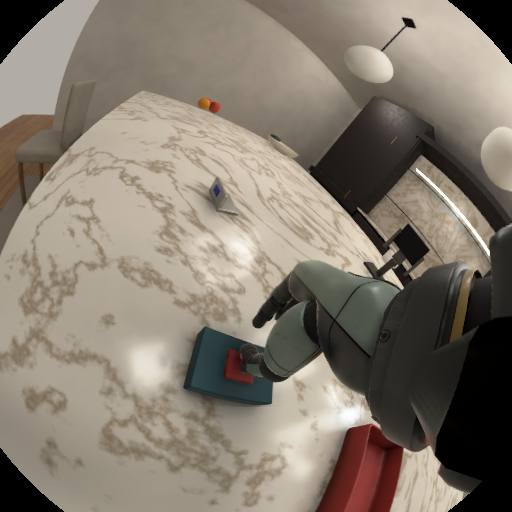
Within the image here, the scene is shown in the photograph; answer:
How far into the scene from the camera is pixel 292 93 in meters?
2.377

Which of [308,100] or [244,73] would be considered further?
[308,100]

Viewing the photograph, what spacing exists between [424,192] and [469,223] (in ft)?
2.410

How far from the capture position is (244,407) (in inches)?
5.79

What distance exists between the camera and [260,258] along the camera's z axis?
0.326 m

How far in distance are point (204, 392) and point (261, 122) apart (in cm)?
349.8

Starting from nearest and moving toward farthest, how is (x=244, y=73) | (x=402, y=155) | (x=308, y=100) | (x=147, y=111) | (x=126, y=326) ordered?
(x=126, y=326) → (x=147, y=111) → (x=402, y=155) → (x=244, y=73) → (x=308, y=100)

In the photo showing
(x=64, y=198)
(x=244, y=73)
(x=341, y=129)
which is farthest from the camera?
(x=341, y=129)

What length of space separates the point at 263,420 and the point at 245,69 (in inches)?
131.23

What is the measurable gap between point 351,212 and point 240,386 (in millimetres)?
2479

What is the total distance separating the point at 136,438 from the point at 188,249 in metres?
0.225

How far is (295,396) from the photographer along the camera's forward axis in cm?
18.2

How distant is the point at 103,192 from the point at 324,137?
4272 mm

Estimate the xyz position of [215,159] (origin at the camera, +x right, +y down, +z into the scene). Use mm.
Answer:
(-127, -303, 544)

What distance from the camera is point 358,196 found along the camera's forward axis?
7.265 ft

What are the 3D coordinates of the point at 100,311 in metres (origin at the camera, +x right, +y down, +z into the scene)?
(-0.143, 0.051, 0.131)

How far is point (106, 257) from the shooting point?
0.167m

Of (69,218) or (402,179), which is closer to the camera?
(69,218)

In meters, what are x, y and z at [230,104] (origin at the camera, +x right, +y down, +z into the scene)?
(-0.387, -2.298, 2.274)

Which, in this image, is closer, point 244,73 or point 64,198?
point 64,198

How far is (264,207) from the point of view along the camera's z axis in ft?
1.589

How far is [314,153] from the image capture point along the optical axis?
11.888 ft

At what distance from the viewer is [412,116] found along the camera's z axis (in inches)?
57.53
